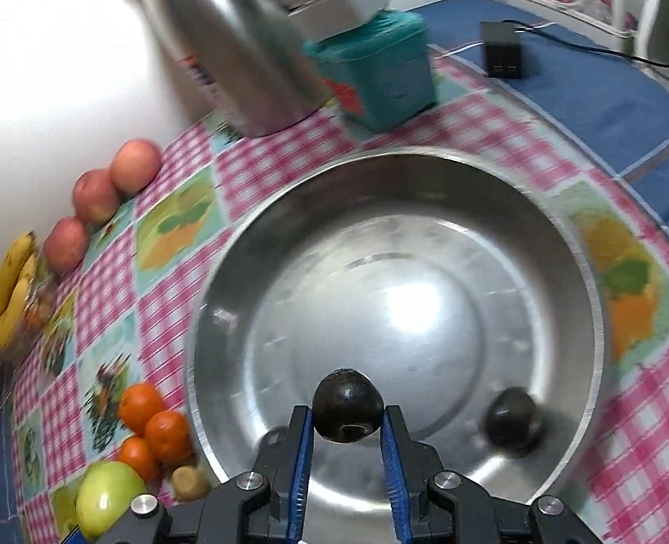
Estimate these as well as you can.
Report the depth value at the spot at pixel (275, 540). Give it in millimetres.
Maybe 56 mm.
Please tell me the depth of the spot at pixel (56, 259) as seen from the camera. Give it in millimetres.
I'd say 374 mm.
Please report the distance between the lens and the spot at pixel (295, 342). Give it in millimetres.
Around 211 mm.
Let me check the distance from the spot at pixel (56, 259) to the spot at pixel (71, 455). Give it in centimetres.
That's roughly 27.1 cm.
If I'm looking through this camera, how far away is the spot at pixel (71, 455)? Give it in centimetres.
It's roughly 25.1 cm from the lens.
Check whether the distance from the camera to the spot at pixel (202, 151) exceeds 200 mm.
yes
